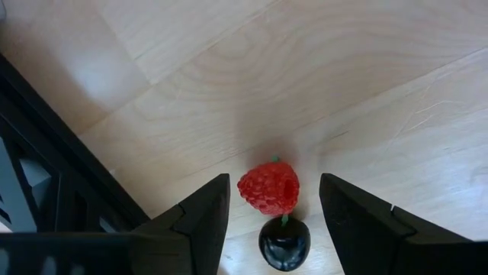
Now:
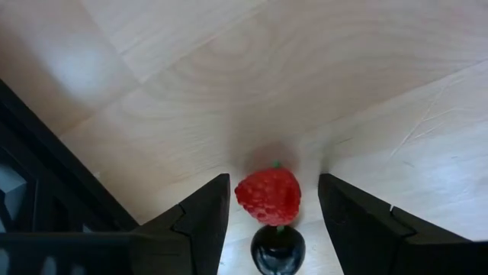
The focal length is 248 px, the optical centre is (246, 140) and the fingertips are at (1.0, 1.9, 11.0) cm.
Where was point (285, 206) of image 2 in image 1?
[284, 197]
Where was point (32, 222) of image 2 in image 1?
[55, 213]
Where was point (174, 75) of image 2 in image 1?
[183, 77]
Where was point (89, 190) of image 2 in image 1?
[105, 186]
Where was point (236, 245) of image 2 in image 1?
[242, 239]
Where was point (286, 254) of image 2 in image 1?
[292, 245]
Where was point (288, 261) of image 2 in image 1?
[294, 252]
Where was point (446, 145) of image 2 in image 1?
[438, 137]
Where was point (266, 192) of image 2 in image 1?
[265, 185]
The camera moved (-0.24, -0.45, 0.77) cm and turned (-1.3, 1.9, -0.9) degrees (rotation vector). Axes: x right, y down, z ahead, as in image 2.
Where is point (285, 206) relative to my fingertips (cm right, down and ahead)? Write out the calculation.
In image 1: (284, 197)
Lens distortion: small
With the camera's turn undone = (284, 197) rotated by (1.3, -1.9, 0.9) degrees = (275, 191)
Parallax in y = 191 - 206 = -15 px
Pixels from centre = 191 - 140 = 51 px
Depth = (focal length * move down - pixels from centre * move ahead) / parallax = (248 * (-0.45) - 51 * 0.77) / (-15) = (-111.6 - 39.27) / (-15) = -150.87 / (-15) = 10.1 cm
Right of the camera = (x - centre x) * depth / focal length = (285 - 246) * 10.1 / 248 = 1.6 cm
Down from the camera = (y - centre y) * depth / focal length = (206 - 140) * 10.1 / 248 = 2.7 cm
Offset = (right, down, depth) - fingertips = (1.6, 2.7, 10.1) - (1.0, 1.9, 11.0) = (0.6, 0.8, -0.9) cm
Between the fingers? yes
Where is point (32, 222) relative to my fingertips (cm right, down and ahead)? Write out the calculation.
In image 1: (55, 213)
Lens distortion: small
With the camera's turn undone = (55, 213) rotated by (1.3, -1.9, 0.9) degrees = (42, 206)
Parallax in y = 206 - 222 = -16 px
Pixels from centre = 206 - 140 = 66 px
Depth = (focal length * move down - pixels from centre * move ahead) / parallax = (248 * (-0.45) - 66 * 0.77) / (-16) = (-111.6 - 50.82) / (-16) = -162.42 / (-16) = 10.2 cm
Right of the camera = (x - centre x) * depth / focal length = (32 - 246) * 10.2 / 248 = -8.8 cm
Down from the camera = (y - centre y) * depth / focal length = (222 - 140) * 10.2 / 248 = 3.4 cm
Offset = (right, down, depth) - fingertips = (-8.8, 3.4, 10.2) - (1.0, 1.9, 11.0) = (-9.8, 1.5, -0.8) cm
Between the fingers? no
